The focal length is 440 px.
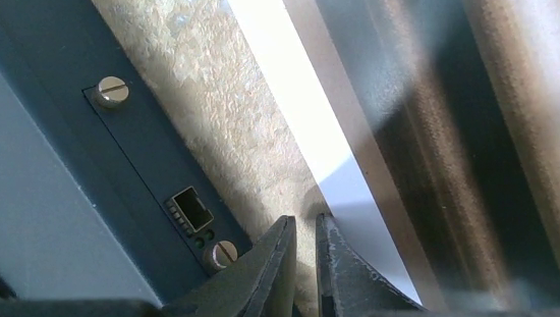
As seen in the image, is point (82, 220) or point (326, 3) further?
point (82, 220)

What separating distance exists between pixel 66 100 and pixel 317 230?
0.09m

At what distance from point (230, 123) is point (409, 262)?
77 millimetres

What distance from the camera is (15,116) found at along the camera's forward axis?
150mm

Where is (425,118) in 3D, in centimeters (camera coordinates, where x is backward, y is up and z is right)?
(-10.9, 1.0, 3.7)

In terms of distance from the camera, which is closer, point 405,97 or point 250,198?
point 405,97

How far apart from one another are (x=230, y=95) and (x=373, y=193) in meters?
0.06

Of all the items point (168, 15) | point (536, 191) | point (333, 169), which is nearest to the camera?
point (536, 191)

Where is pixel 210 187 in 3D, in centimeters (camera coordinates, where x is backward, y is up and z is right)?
(-17.5, -1.1, -2.7)

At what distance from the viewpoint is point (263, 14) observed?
0.404 feet

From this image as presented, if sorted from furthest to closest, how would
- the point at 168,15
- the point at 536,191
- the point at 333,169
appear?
the point at 168,15
the point at 333,169
the point at 536,191

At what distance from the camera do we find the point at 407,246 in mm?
128

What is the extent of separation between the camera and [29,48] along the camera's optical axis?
0.15m

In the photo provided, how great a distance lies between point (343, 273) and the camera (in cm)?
9.0

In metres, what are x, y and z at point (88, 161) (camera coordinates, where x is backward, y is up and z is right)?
(-0.148, -0.001, -0.061)

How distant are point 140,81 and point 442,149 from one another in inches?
4.65

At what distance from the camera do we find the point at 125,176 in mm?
155

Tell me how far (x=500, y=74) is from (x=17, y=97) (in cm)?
14.0

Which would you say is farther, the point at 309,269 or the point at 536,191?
the point at 309,269

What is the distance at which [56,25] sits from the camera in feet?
0.52

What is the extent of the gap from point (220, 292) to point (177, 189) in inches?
3.42

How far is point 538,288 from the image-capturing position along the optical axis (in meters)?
0.11

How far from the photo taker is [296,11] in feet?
0.38
